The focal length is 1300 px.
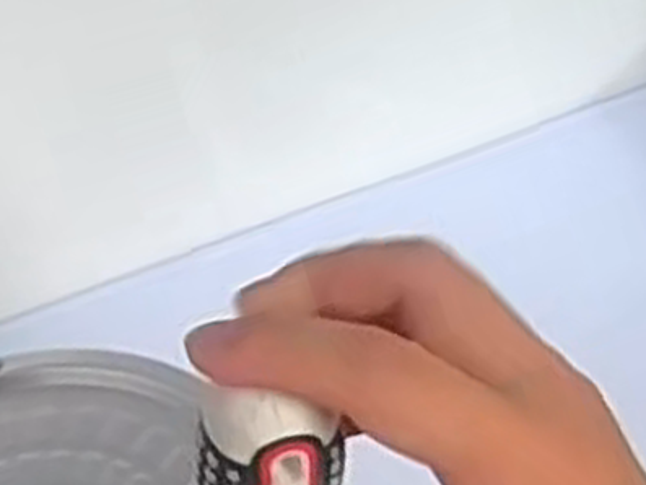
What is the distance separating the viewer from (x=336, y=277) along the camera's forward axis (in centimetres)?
31.7

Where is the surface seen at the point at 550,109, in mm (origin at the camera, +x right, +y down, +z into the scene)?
(157, -92, 882)

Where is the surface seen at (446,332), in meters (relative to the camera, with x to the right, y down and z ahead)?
(0.029, 0.021, 0.302)

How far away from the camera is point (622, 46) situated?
34.12 inches

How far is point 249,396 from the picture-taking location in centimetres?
29.1

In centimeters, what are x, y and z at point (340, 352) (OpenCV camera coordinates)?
(0.4, 2.3, 27.9)

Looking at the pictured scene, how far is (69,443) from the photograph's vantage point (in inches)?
20.08

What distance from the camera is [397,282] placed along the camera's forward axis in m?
0.308

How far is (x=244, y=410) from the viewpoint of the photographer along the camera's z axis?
0.291 metres

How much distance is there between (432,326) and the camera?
0.302 metres

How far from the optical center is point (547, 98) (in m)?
0.880

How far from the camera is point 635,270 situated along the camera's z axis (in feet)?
2.609
